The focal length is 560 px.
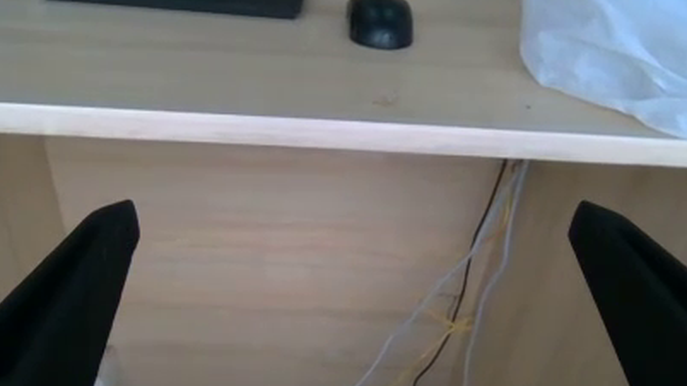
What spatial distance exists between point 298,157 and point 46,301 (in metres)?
0.772

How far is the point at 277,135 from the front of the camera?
326 mm

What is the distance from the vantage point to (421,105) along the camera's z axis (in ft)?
1.153

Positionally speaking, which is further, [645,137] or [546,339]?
[546,339]

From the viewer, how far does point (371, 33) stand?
0.434 m

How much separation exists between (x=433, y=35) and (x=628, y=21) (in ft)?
0.524

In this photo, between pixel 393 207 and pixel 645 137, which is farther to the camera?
pixel 393 207

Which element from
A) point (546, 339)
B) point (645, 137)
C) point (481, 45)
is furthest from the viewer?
point (546, 339)

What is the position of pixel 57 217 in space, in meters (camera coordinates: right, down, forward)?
(-0.455, 0.039, 0.839)

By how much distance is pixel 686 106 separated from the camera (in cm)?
34.2

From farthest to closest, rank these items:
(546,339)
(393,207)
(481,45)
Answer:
(393,207)
(546,339)
(481,45)

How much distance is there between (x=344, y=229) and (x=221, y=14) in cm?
51.9

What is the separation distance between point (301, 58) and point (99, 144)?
532 millimetres

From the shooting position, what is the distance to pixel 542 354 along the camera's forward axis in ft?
2.638

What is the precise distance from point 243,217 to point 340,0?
46.0cm

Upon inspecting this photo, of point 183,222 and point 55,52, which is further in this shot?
point 183,222

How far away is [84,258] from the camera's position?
0.332ft

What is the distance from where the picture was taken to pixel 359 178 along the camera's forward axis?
34.74 inches

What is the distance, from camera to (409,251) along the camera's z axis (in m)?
0.966

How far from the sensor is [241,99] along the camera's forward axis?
34.1 centimetres

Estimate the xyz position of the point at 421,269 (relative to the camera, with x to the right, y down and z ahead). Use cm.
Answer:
(13.4, 13.8, 98.5)

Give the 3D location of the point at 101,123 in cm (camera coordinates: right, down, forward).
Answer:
(-14.4, -4.1, 32.0)

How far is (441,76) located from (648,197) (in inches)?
13.78
